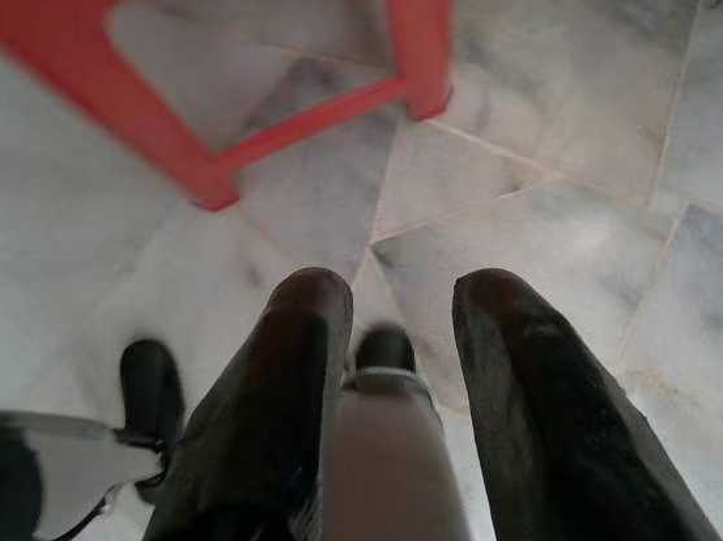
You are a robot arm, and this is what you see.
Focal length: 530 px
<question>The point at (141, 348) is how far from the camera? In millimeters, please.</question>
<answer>637 mm</answer>
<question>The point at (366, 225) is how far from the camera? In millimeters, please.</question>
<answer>631 mm</answer>
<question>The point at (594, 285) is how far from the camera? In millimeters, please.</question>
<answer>620 mm</answer>
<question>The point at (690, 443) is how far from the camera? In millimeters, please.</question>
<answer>619 mm</answer>
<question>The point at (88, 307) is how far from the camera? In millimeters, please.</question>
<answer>652 mm</answer>
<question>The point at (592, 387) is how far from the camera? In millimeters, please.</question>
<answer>64 mm</answer>
